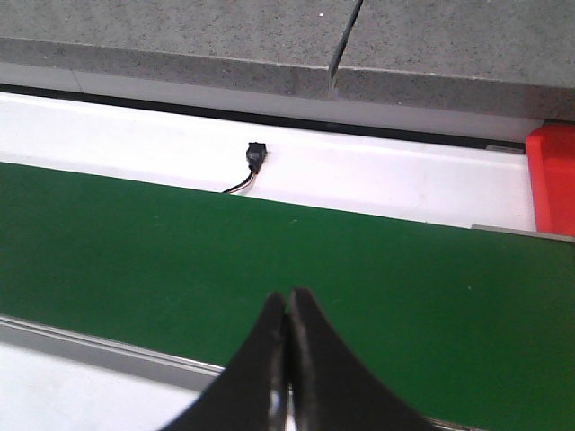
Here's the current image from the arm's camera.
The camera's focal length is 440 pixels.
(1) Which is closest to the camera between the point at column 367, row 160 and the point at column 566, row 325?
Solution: point at column 566, row 325
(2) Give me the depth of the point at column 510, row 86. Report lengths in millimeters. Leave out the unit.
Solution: 425
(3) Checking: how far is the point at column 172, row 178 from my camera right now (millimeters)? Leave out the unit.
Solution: 514
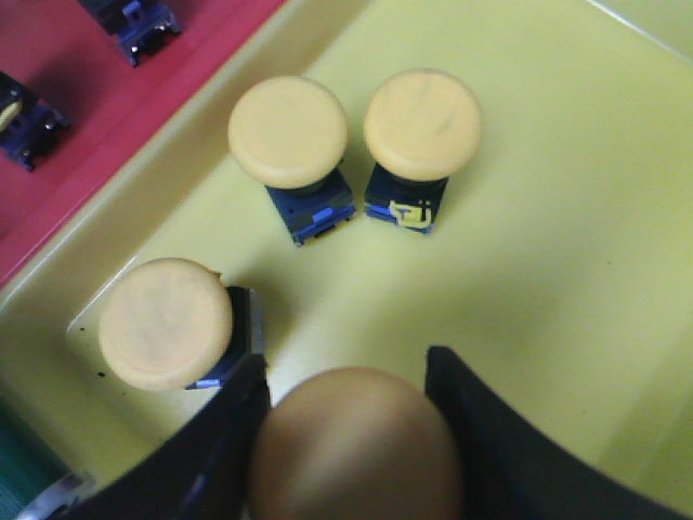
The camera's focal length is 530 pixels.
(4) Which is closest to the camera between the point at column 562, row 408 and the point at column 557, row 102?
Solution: point at column 562, row 408
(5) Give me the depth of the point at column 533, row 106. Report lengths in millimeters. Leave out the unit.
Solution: 250
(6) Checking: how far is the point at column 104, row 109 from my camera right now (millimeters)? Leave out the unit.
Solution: 258
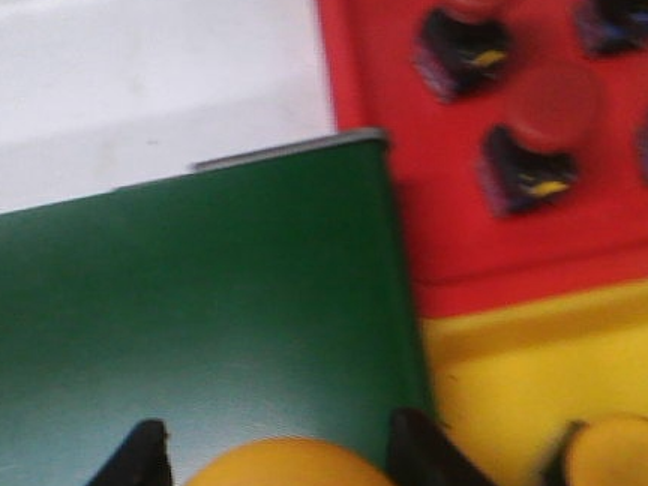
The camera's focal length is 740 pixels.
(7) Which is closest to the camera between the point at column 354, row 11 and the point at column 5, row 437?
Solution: point at column 5, row 437
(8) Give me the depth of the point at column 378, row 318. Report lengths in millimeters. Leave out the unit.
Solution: 273
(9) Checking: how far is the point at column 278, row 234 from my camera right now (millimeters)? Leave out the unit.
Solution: 284
